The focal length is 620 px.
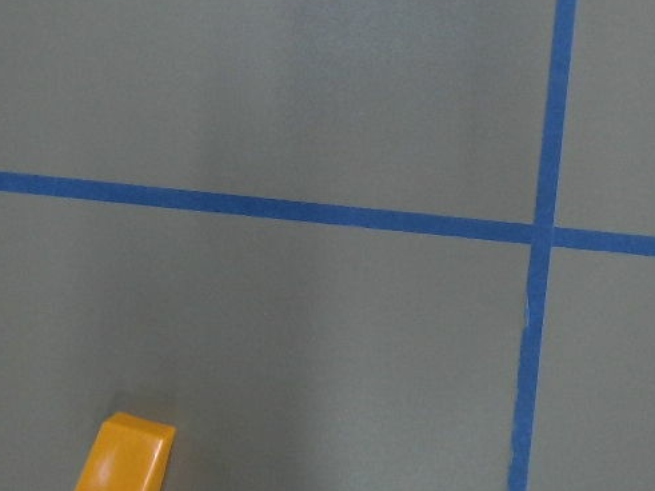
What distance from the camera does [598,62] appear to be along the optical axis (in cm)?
30.5

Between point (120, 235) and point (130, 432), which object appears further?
point (120, 235)

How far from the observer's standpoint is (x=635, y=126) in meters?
0.305

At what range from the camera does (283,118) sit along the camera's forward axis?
1.015 ft

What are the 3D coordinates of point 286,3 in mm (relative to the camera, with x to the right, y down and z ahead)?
(-21, -122, 309)

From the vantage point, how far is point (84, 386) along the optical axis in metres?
0.312

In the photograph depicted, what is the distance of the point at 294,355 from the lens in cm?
31.0

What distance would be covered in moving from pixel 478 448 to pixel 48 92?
11.04 inches

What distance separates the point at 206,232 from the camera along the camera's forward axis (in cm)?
31.1

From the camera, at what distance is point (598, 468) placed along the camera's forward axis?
306 mm

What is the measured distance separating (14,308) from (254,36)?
18.3 centimetres

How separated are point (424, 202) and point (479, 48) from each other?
0.081 metres

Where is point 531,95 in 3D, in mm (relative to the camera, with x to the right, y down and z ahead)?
(102, -75, 306)

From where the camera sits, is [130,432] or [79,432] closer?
[130,432]

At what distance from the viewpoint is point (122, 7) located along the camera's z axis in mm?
311

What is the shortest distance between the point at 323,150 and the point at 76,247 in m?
0.134

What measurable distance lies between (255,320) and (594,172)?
184 millimetres

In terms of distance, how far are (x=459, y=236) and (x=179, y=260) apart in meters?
0.141

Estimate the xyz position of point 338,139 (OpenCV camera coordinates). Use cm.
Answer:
(0.5, -5.3, 30.9)

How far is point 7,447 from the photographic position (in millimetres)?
313
